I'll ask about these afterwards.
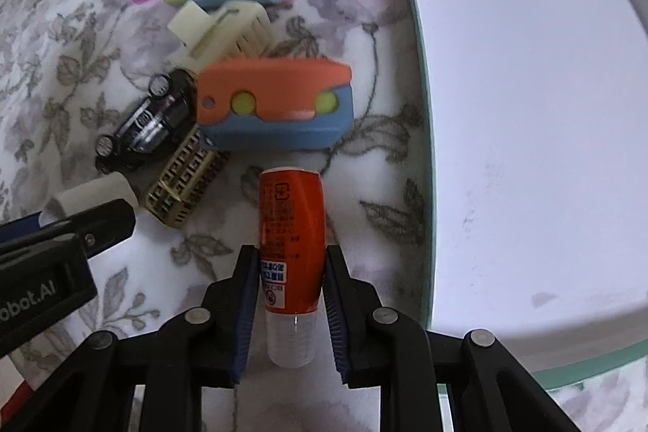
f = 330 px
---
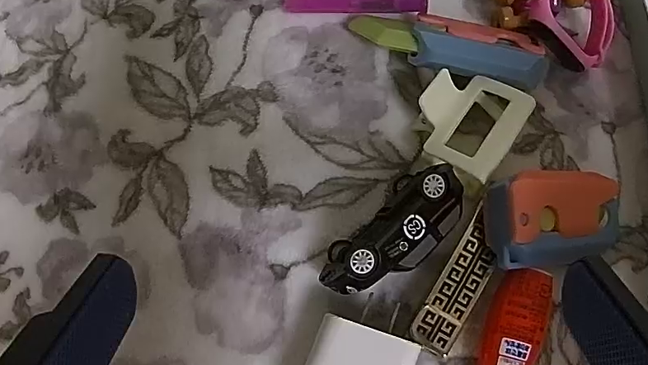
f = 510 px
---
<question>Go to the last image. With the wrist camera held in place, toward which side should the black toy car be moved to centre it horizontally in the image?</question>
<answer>Left</answer>
